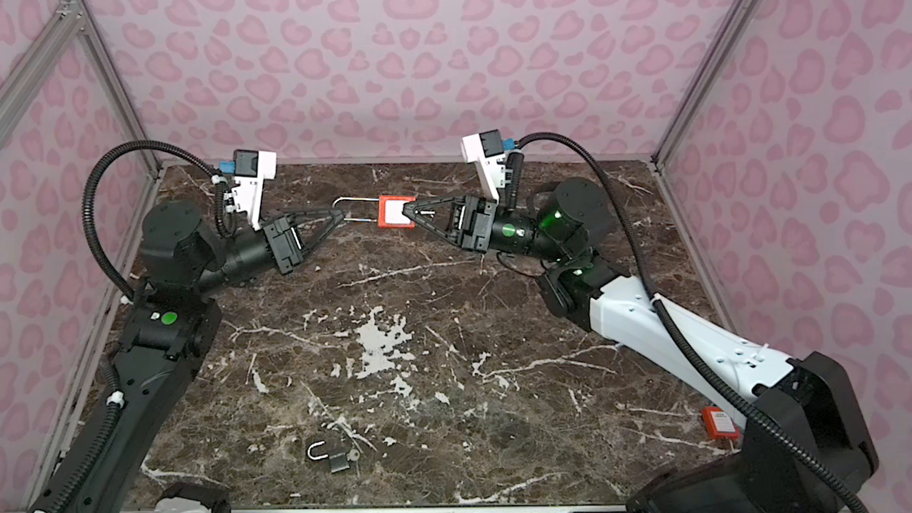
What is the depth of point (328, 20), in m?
1.004
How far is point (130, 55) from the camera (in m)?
1.053
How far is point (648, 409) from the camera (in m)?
0.872
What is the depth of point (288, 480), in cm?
80.8
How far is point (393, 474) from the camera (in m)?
0.809
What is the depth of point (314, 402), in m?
0.883
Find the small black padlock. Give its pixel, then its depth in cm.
(338, 462), 81.0 cm
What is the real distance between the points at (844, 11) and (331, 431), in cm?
100.6
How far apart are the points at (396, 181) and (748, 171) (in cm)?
68.2
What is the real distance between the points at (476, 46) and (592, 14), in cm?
21.7
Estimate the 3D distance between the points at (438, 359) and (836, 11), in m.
0.821
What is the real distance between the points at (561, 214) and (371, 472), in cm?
50.6
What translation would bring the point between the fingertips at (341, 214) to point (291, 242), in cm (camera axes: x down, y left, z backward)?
3.1, 5.4, 4.3
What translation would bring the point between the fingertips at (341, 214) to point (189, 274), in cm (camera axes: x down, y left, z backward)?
5.9, 14.8, 10.8
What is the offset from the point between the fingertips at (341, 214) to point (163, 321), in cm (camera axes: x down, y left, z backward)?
10.6, 16.9, 12.0
